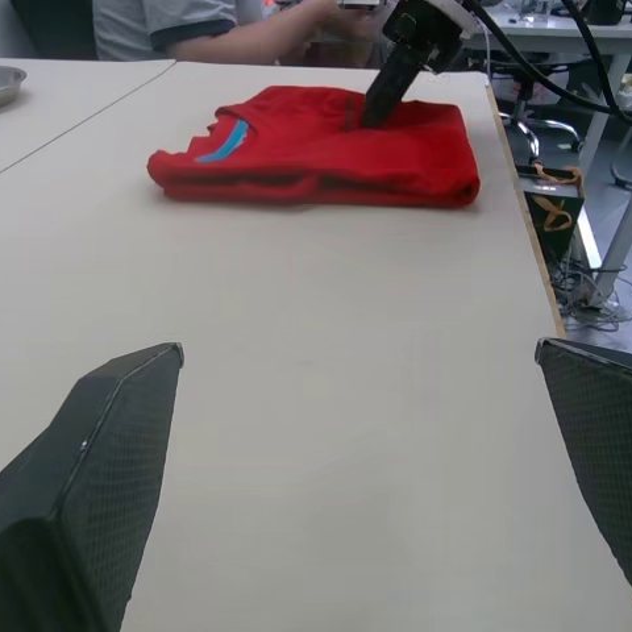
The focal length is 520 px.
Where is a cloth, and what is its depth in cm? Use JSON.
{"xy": [292, 145], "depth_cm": 40.0}
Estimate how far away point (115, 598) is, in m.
0.065
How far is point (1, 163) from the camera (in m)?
0.430
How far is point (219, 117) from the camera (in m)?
0.474
